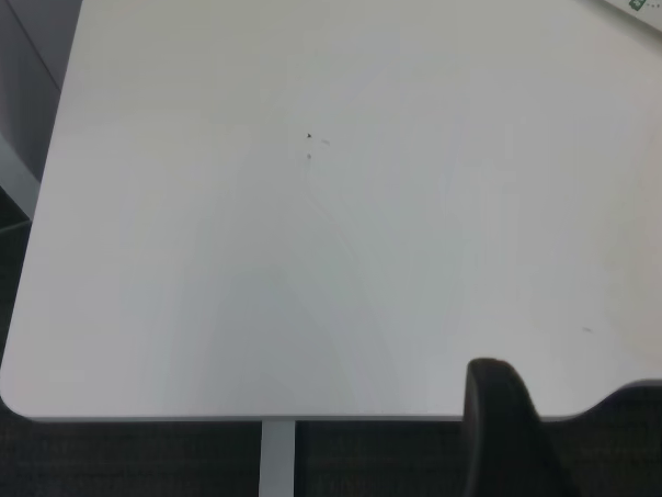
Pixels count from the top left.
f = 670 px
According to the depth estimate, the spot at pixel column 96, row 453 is 130.9 centimetres from the camera.
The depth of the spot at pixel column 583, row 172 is 55.6 centimetres.
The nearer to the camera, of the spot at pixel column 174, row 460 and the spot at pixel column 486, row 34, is the spot at pixel column 486, row 34.
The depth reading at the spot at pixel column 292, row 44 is 62.8 centimetres.
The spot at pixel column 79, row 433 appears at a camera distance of 132.6 centimetres.
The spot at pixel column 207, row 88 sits 60.9 centimetres from the camera.
